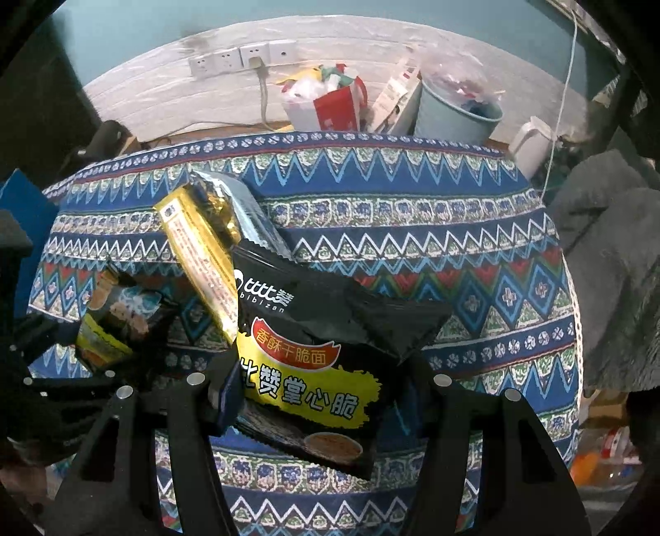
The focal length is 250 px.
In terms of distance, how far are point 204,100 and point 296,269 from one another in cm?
88.2

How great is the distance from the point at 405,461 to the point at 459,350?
0.297 ft

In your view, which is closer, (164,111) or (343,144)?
(343,144)

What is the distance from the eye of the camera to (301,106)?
0.497 m

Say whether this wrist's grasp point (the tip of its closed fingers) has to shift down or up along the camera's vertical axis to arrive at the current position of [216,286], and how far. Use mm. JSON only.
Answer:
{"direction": "up", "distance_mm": 24}

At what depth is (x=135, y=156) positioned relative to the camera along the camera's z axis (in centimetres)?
22.9

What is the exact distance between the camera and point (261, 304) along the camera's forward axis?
8.9cm

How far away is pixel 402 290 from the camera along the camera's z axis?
7.33 inches

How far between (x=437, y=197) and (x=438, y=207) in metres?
0.010

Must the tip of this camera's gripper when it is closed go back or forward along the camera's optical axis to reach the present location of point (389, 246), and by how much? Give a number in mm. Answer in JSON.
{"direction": "forward", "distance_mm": 71}

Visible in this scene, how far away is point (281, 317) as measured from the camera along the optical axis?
0.085m

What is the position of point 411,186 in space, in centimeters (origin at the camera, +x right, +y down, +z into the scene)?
(8.3, -7.3, 21.3)

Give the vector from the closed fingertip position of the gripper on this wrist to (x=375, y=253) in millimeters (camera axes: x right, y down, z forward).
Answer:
(44, -47, 69)

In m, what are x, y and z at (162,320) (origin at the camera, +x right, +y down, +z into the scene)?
(-0.115, 0.039, 0.158)

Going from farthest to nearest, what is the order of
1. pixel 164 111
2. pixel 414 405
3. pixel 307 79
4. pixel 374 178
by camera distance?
pixel 164 111
pixel 307 79
pixel 374 178
pixel 414 405

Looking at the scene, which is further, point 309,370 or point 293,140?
point 293,140

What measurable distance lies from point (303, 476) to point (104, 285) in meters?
0.202

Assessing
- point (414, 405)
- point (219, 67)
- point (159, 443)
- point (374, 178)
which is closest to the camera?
point (414, 405)

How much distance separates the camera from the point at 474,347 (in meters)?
0.159

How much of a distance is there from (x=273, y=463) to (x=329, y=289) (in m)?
0.137

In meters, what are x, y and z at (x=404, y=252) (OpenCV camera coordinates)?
(0.068, -0.011, 0.197)

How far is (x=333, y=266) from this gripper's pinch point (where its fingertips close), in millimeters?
78

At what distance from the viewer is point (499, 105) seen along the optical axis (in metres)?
0.423

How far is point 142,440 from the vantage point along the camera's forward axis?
49 mm

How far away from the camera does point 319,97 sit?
483mm

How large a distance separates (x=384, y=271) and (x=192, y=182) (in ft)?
0.663

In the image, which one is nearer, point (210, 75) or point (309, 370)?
point (309, 370)
